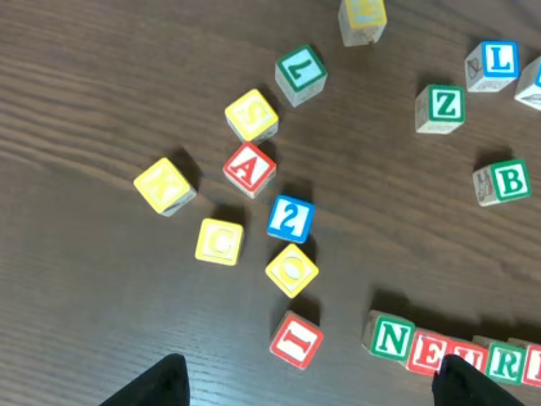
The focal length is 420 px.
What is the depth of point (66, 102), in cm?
32.9
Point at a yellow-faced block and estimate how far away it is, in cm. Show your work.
Position in the image: (289, 270)
Edge pixels: (277, 285), (306, 256)
Size in pixels = sqrt((306 - 277)^2 + (285 - 256)^2) = 41 px
Real size: about 3.0 cm
Depth = focal length * real size / size in pixels = 420 * 3.0 / 41 = 30.7 cm
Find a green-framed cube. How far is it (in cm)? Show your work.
Position in the image: (301, 75)
Edge pixels: (287, 54), (313, 95)
Size in pixels = sqrt((313 - 287)^2 + (95 - 54)^2) = 49 px
Real size: about 3.7 cm
Depth = focal length * real size / size in pixels = 420 * 3.7 / 49 = 31.7 cm
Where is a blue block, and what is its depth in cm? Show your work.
Position in the image: (293, 212)
Edge pixels: (285, 239), (297, 199)
Size in pixels = sqrt((297 - 285)^2 + (239 - 199)^2) = 42 px
Real size: about 3.0 cm
Depth = focal length * real size / size in pixels = 420 * 3.0 / 42 = 30.0 cm
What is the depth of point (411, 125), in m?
0.354
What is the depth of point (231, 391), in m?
0.327
